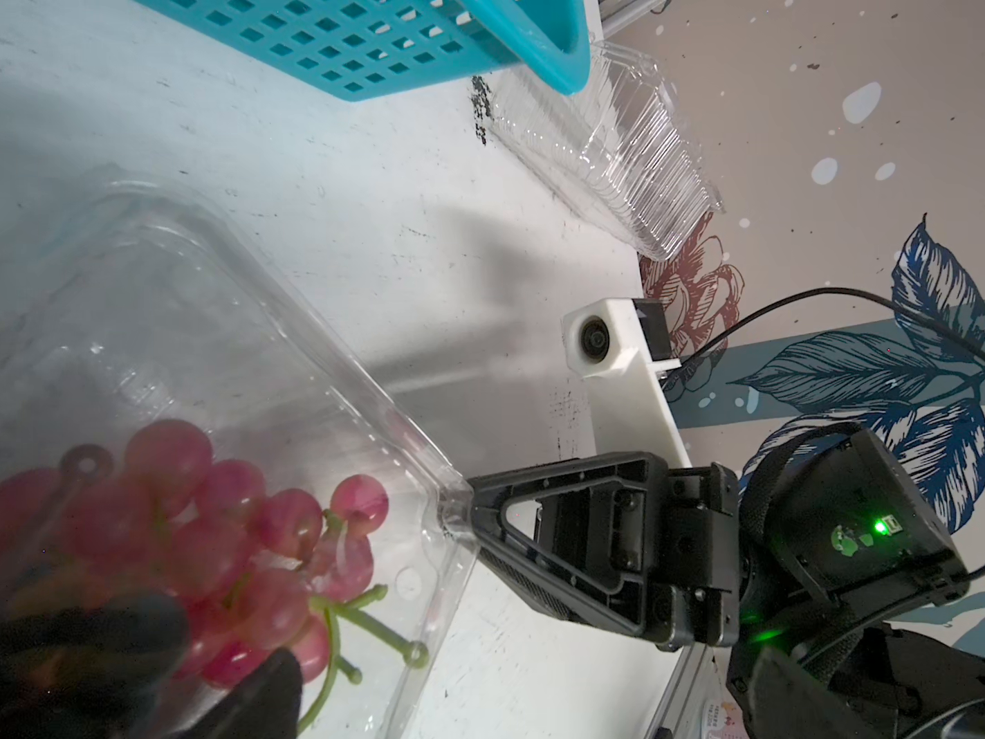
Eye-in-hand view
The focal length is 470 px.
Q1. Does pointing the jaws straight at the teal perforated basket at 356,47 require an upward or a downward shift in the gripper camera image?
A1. Up

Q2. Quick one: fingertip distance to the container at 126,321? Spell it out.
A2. Fifteen centimetres

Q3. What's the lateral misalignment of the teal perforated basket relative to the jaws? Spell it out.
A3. Left six centimetres

